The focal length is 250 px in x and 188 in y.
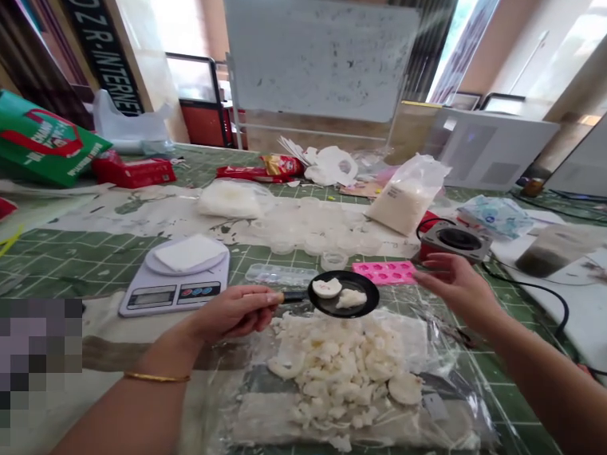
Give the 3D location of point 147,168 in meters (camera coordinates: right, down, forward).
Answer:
(-0.444, -0.226, 0.793)

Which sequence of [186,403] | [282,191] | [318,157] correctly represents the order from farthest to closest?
[318,157] > [282,191] > [186,403]

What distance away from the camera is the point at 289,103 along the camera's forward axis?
77.71 inches

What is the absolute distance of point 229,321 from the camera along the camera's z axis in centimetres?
29.5

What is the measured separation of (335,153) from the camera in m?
1.002

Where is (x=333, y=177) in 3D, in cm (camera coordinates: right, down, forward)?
(11.6, -24.3, 91.4)

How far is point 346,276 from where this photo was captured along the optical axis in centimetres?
37.5

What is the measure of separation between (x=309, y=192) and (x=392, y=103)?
161.8cm

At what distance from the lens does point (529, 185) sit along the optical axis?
0.961 metres

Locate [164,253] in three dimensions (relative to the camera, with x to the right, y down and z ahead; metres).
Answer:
(-0.240, 0.062, 0.469)

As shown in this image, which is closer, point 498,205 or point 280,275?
point 280,275

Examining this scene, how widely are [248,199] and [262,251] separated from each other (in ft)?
0.751

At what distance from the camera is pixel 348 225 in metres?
0.633

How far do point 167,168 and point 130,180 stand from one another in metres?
0.109

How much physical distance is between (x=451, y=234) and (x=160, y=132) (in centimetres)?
123.4

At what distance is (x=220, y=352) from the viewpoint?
1.093 feet

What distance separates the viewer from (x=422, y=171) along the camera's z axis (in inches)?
21.56

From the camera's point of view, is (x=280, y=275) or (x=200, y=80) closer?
(x=280, y=275)

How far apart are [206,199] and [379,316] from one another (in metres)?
0.528

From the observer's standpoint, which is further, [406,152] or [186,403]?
[406,152]

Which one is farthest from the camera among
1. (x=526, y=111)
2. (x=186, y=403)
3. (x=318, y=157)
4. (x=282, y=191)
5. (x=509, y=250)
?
(x=526, y=111)

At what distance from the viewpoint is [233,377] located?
31.0 cm

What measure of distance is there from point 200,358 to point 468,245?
52.2cm
